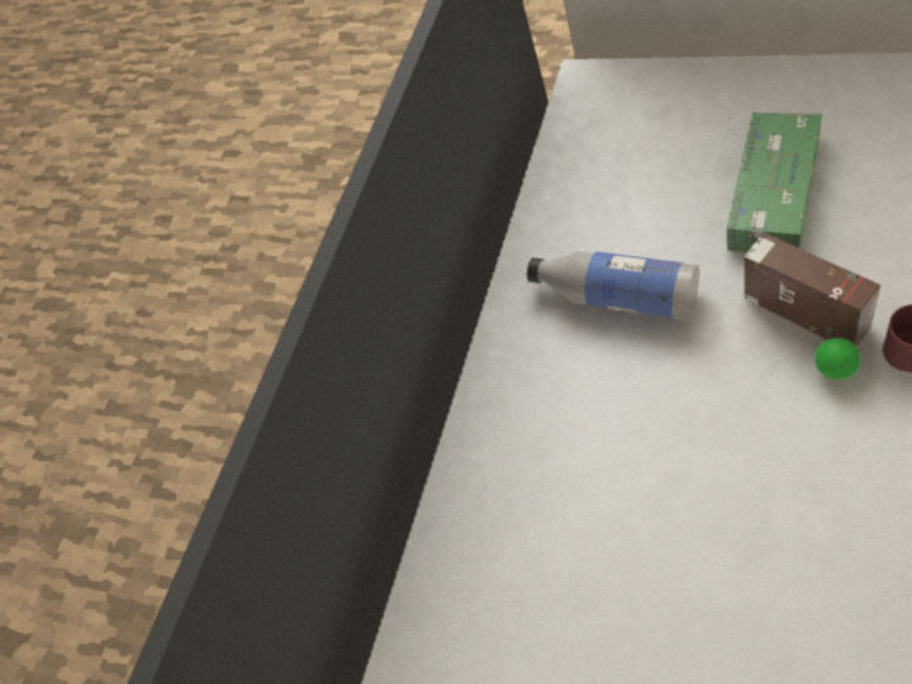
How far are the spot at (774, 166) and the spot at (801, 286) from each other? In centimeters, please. 19
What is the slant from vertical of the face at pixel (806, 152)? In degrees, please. 90
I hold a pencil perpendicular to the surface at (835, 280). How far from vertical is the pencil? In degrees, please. 0
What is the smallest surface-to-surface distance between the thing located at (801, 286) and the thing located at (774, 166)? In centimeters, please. 3
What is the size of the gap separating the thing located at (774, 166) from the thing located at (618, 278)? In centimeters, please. 6
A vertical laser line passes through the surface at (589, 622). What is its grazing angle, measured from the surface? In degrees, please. 90
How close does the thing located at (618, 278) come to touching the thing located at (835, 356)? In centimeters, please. 13
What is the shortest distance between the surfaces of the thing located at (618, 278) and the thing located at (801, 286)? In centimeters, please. 5
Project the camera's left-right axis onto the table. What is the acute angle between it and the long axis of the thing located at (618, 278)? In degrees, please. 21
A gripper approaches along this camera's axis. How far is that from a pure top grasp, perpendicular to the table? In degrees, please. 35
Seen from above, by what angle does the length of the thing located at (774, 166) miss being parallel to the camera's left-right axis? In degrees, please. 71
